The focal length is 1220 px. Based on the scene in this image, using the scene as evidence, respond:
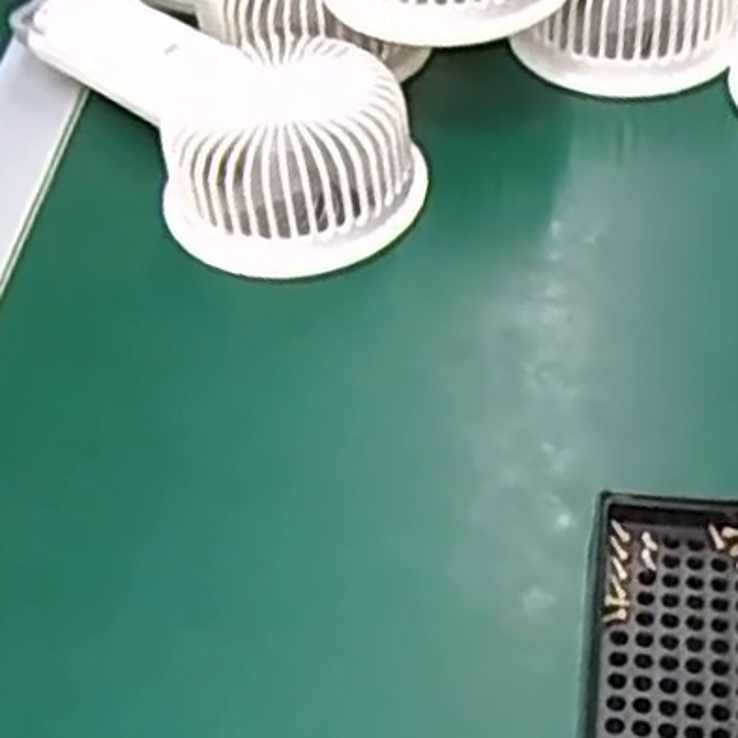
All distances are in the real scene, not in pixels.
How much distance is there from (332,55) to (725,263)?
0.149 m

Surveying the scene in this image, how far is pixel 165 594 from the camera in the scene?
18.12 inches

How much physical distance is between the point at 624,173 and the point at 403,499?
0.145m

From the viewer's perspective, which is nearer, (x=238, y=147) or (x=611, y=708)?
(x=611, y=708)

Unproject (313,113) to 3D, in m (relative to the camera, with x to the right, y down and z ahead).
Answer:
(-0.018, -0.083, 0.414)

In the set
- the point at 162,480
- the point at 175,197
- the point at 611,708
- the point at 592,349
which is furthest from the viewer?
the point at 162,480

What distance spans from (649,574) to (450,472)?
16.9 centimetres

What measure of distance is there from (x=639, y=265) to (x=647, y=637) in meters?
0.153

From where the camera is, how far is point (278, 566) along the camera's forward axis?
46.7 centimetres

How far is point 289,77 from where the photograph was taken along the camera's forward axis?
1.370 feet

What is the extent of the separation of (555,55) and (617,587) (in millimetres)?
240

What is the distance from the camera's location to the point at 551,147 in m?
0.458

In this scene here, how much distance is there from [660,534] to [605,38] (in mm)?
218

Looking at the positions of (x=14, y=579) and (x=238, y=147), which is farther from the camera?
(x=14, y=579)

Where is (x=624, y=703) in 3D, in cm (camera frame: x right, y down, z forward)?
(6.0, 7.9, 27.8)

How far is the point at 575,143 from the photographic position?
17.98 inches

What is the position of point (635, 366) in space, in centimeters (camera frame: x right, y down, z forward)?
(8.2, -0.1, 37.4)

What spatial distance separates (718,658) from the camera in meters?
0.285

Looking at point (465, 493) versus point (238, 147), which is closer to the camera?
point (238, 147)

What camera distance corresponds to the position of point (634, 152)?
1.472ft

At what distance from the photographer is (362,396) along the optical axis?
18.27 inches

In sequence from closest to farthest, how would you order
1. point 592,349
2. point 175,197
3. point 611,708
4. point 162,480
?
point 611,708 < point 592,349 < point 175,197 < point 162,480

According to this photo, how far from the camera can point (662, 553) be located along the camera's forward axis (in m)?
0.306
